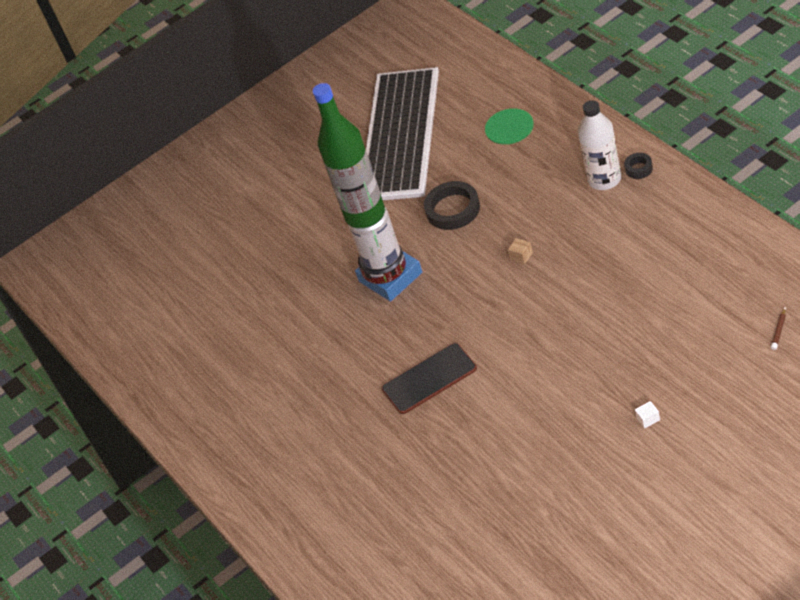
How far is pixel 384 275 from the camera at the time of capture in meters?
2.999

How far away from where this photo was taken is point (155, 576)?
3753mm

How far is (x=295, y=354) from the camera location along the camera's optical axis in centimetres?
300.3

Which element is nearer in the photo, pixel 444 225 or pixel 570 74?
pixel 444 225

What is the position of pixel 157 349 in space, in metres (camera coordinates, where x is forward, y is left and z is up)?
(3.088, 0.455, -0.093)

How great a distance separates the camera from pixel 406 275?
3032 millimetres

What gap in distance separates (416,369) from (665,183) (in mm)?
600

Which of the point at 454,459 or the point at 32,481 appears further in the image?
the point at 32,481

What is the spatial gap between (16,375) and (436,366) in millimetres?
1723

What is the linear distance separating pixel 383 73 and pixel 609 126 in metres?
0.616

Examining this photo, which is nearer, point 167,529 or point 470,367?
point 470,367

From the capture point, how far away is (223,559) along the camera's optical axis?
3741 millimetres

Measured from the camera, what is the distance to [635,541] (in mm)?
2592

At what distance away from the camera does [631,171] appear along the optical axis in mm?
3084

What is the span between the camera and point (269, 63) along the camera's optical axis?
11.532ft

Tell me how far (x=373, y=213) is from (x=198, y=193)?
574 millimetres

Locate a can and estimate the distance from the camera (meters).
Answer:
[377,244], 2.946 meters

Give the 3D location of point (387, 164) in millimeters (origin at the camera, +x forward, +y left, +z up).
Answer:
(3247, 25, 267)
